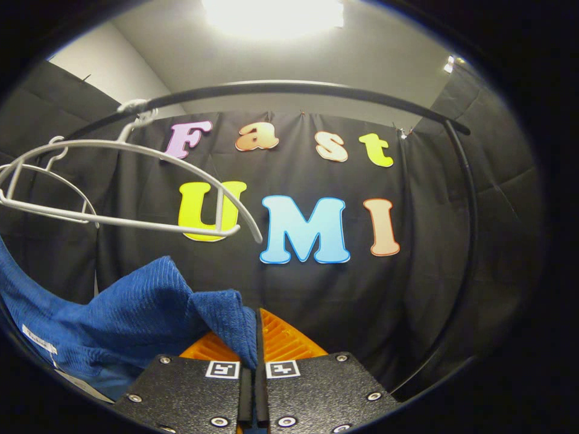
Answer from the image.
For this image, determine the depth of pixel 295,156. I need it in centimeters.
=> 90.6
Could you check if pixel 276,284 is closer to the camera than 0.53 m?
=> Nope.
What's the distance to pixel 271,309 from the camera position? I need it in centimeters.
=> 63.9
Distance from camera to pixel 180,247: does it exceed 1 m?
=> Nope.
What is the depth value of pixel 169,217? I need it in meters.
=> 0.744
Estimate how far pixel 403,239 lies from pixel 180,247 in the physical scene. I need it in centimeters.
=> 100.0
